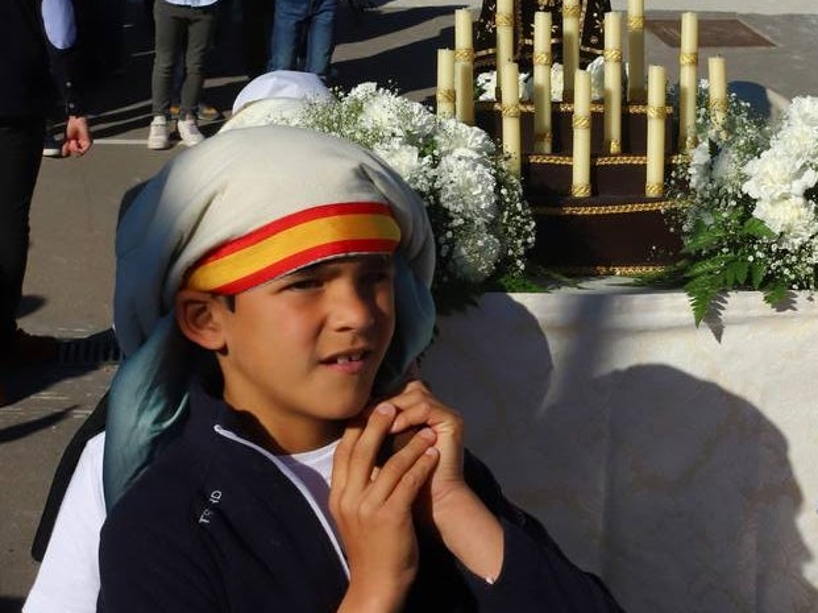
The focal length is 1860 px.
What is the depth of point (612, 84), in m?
4.91
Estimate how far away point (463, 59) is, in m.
4.88
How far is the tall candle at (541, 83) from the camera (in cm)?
489.1
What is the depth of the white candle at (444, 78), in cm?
486.7
